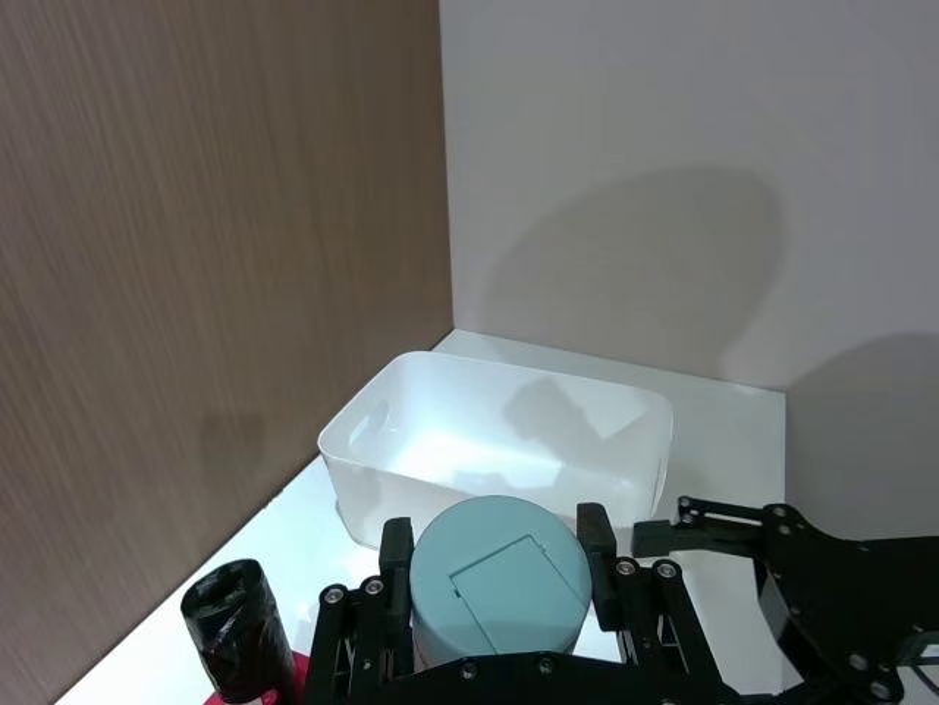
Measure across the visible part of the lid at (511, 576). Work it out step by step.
Actual span ≈ 5.1 cm
Opposite edges: (411, 588), (587, 567)
Apparent span = √((587 - 411)² + (588 - 567)²) = 177 px
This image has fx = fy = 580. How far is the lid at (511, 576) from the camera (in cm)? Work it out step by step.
Depth = focal length · actual span / apparent span = 580 · 5.1 / 177 = 16.7 cm
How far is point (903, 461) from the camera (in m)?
0.74
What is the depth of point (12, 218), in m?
0.35
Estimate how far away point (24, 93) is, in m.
0.35
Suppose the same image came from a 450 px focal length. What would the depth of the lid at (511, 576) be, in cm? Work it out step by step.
Depth = focal length · actual span / apparent span = 450 · 5.1 / 177 = 13.0 cm
